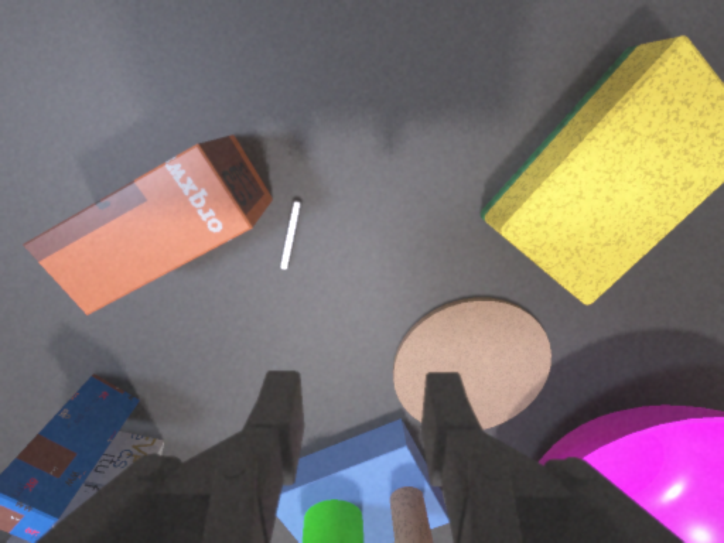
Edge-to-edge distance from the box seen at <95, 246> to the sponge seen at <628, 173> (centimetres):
10.4
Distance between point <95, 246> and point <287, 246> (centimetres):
8.0
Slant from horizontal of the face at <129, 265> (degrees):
0
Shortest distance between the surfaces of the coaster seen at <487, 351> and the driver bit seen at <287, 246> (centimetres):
7.7
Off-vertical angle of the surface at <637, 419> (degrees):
30
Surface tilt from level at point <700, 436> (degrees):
38
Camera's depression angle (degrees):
67
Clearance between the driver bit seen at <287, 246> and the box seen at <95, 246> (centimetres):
0.9
